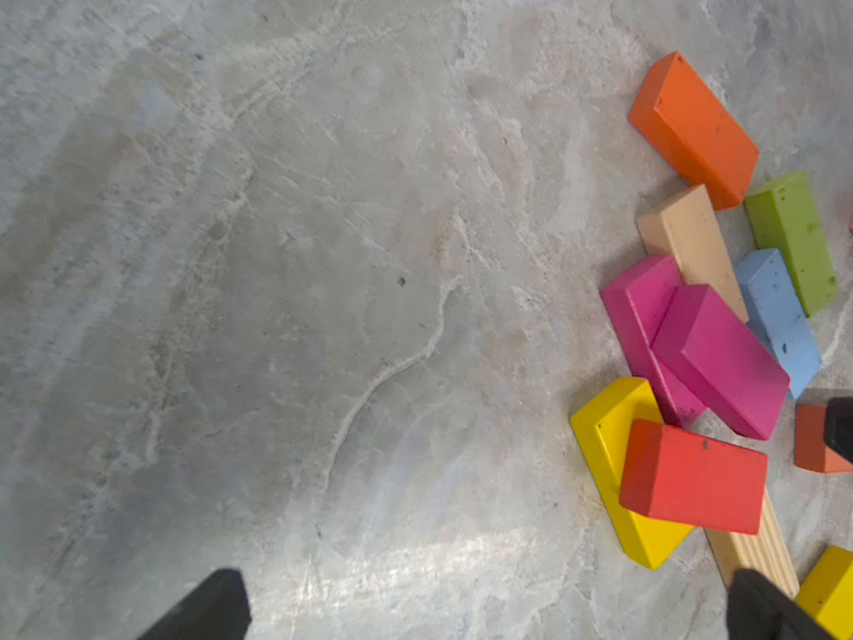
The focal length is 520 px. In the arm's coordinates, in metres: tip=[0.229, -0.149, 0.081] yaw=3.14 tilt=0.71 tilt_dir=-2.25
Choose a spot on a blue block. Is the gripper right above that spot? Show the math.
Blue block: pixel (772, 303)
Where the gripper would land: (378, 489)
Offset right in the picture ≈ 0.176 m
Offset up in the picture ≈ 0.056 m
Picture right, in the arm's axes = (cos(yaw), sin(yaw)) = (cos(3.14), sin(3.14)) = (-1.000, 0.002)
Picture up, in the arm's axes = (-sin(yaw), cos(yaw)) = (-0.002, -1.000)
Move = offset right × picture right + offset up × picture up = 0.176 × (-1.000, 0.002) + 0.056 × (-0.002, -1.000) = (-0.176, -0.056) m
Target = tip + move = (0.229, -0.149) + (-0.176, -0.056) = (0.053, -0.205) m
Distance to move = √((-0.176)² + (-0.056)²) = 0.185 m
Lined up (within 0.02 m)? 0.185 ≥ 0.02, so no
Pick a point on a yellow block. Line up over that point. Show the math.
Yellow block: pixel (834, 597)
Where the gripper would land: (378, 489)
Offset right in the picture ≈ 0.221 m
Offset up in the picture ≈ -0.076 m
Picture right, in the arm's axes = (cos(yaw), sin(yaw)) = (cos(3.14), sin(3.14)) = (-1.000, 0.002)
Picture up, in the arm's axes = (-sin(yaw), cos(yaw)) = (-0.002, -1.000)
Move = offset right × picture right + offset up × picture up = 0.221 × (-1.000, 0.002) + (-0.076) × (-0.002, -1.000) = (-0.221, 0.076) m
Target = tip + move = (0.229, -0.149) + (-0.221, 0.076) = (0.008, -0.073) m
Distance to move = √((-0.221)² + 0.076²) = 0.234 m
Lined up to begin with (within 0.02 m)? 0.234 ≥ 0.02, so no
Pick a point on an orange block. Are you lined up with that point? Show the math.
Orange block: pixel (680, 118)
Where the gripper would land: (378, 489)
Offset right in the picture ≈ 0.118 m
Offset up in the picture ≈ 0.124 m
Picture right, in the arm's axes = (cos(yaw), sin(yaw)) = (cos(3.14), sin(3.14)) = (-1.000, 0.002)
Picture up, in the arm's axes = (-sin(yaw), cos(yaw)) = (-0.002, -1.000)
Move = offset right × picture right + offset up × picture up = 0.118 × (-1.000, 0.002) + 0.124 × (-0.002, -1.000) = (-0.118, -0.124) m
Target = tip + move = (0.229, -0.149) + (-0.118, -0.124) = (0.111, -0.273) m
Distance to move = √((-0.118)² + (-0.124)²) = 0.171 m
Lined up (within 0.02 m)? 0.171 ≥ 0.02, so no
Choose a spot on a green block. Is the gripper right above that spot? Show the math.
Green block: pixel (778, 207)
Where the gripper would land: (378, 489)
Offset right in the picture ≈ 0.183 m
Offset up in the picture ≈ 0.097 m
Picture right, in the arm's axes = (cos(yaw), sin(yaw)) = (cos(3.14), sin(3.14)) = (-1.000, 0.002)
Picture up, in the arm's axes = (-sin(yaw), cos(yaw)) = (-0.002, -1.000)
Move = offset right × picture right + offset up × picture up = 0.183 × (-1.000, 0.002) + 0.097 × (-0.002, -1.000) = (-0.183, -0.097) m
Target = tip + move = (0.229, -0.149) + (-0.183, -0.097) = (0.046, -0.246) m
Distance to move = √((-0.183)² + (-0.097)²) = 0.207 m
Lined up (within 0.02 m)? 0.207 ≥ 0.02, so no
